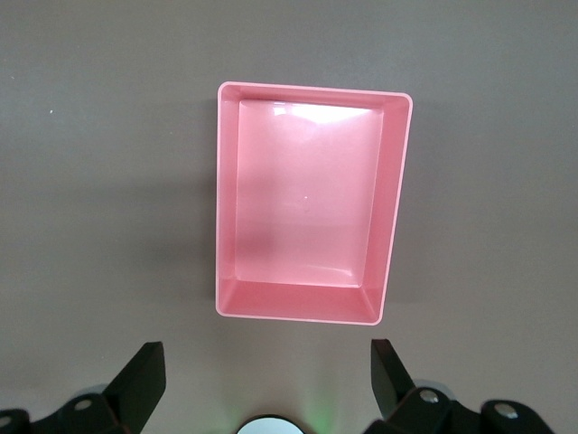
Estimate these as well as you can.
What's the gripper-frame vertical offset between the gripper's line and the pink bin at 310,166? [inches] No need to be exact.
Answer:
Target offset 4 inches up.
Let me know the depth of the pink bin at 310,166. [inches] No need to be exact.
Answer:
The pink bin at 310,166 sits about 22 inches away.
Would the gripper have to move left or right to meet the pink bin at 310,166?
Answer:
Looks like right.
